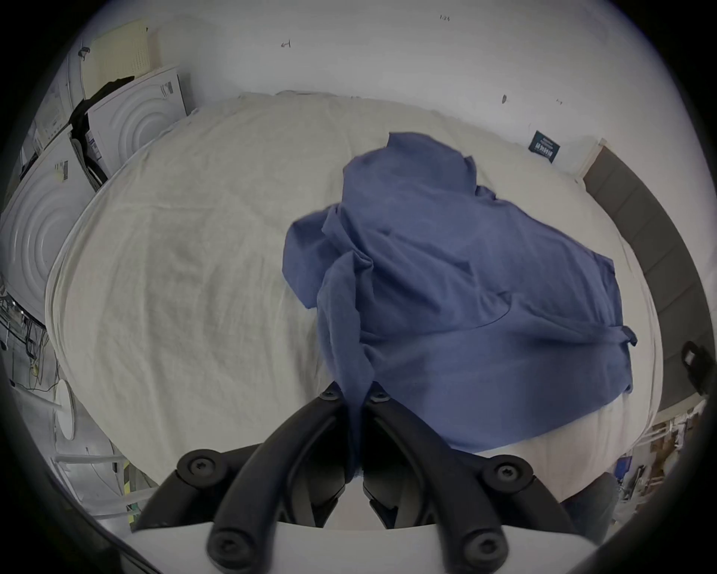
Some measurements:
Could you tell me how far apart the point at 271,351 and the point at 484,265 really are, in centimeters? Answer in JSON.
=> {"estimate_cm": 22.9}
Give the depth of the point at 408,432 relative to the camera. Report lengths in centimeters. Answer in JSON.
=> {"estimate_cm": 6.2}
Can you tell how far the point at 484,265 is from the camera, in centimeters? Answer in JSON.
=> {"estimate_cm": 21.0}
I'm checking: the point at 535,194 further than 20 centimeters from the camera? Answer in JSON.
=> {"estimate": true}
